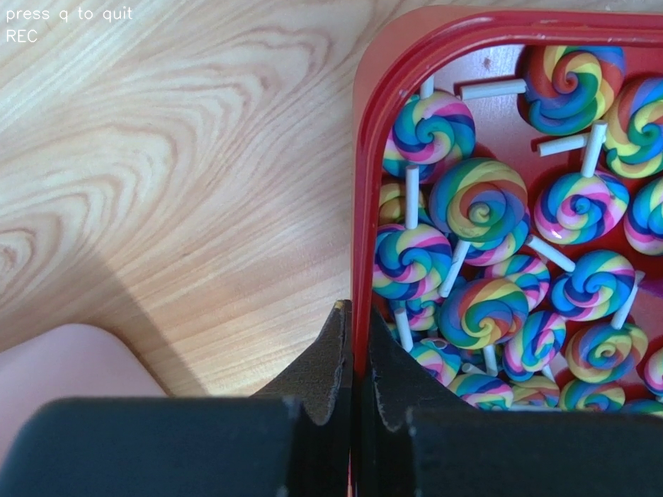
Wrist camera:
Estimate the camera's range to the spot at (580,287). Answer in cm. roughly 15.0 centimeters
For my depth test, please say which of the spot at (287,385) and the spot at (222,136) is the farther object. the spot at (222,136)
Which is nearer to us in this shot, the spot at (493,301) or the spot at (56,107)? the spot at (493,301)
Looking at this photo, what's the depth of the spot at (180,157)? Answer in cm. roughly 18.2 centimeters
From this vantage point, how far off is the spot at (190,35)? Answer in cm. roughly 16.1 centimeters
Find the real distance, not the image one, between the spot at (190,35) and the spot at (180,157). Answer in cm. roughly 4.4 centimeters
